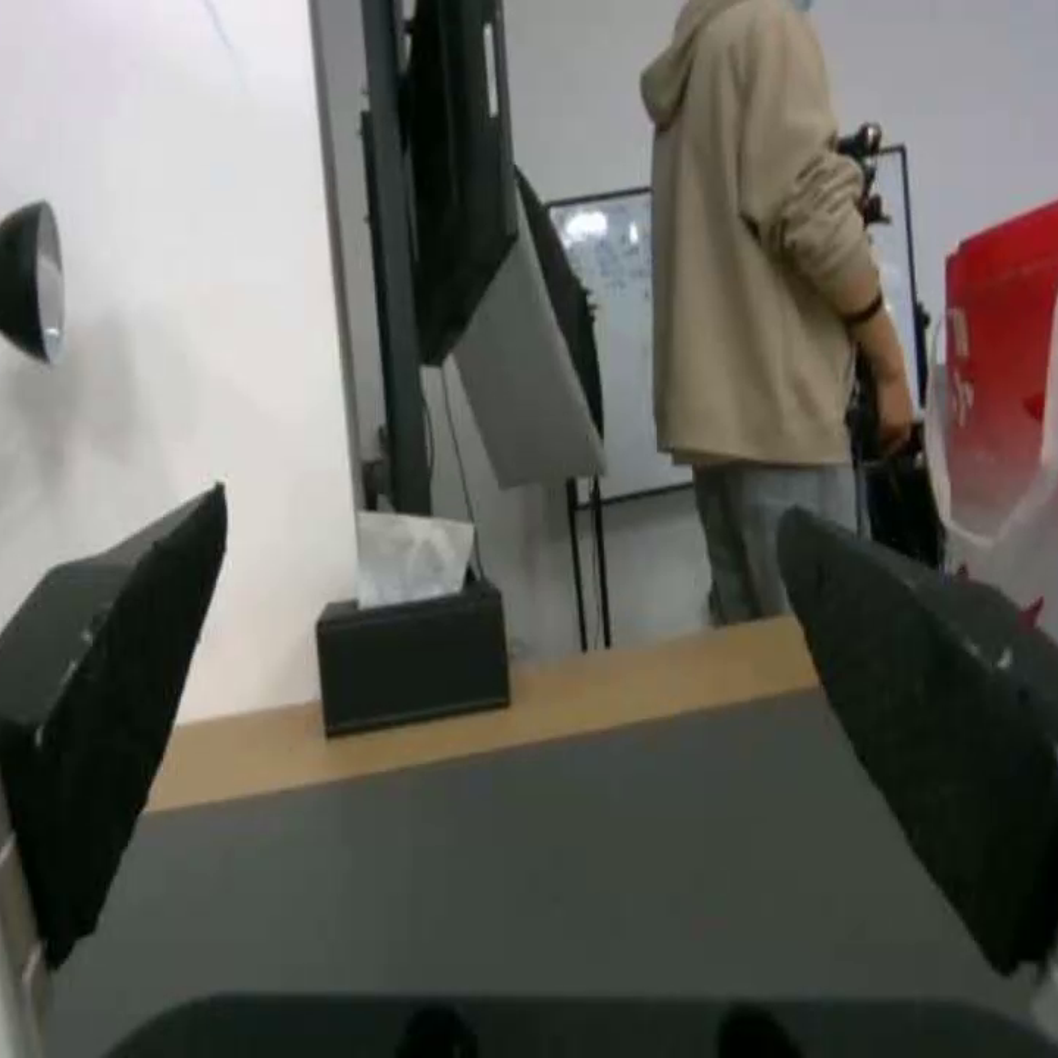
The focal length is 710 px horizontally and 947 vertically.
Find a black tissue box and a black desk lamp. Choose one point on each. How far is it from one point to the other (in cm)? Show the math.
Black tissue box: pixel (413, 663), depth ≈ 75.0 cm
Black desk lamp: pixel (6, 276), depth ≈ 68.9 cm
Offset in the image plane ≈ 49.2 cm
Depth offset = 75.0 - 68.9 = 6.1 cm
Distance = √(offset in the image plane² + depth offset²) = √(49.2² + 6.1²) = 49.6 cm
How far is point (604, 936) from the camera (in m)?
0.382
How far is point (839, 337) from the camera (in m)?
1.297
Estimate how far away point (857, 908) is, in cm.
37.1
